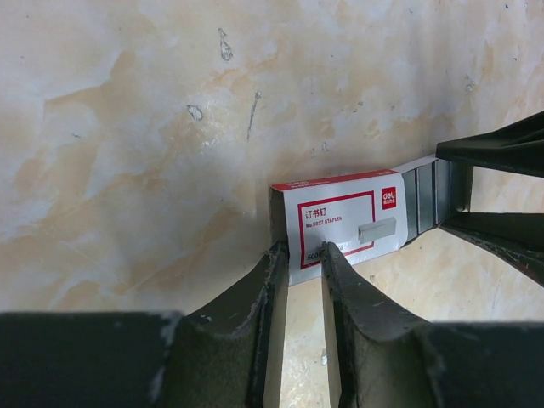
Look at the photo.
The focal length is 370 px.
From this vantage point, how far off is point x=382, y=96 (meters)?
I'd estimate 0.171 m.
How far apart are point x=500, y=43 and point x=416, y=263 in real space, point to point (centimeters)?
They're about 14.9 cm apart.
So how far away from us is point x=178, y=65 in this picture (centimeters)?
About 12.1 cm.
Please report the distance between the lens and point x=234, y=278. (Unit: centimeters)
Somewhere near 14.5 cm.
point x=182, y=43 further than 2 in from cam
Yes.
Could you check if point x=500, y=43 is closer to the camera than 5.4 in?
No.
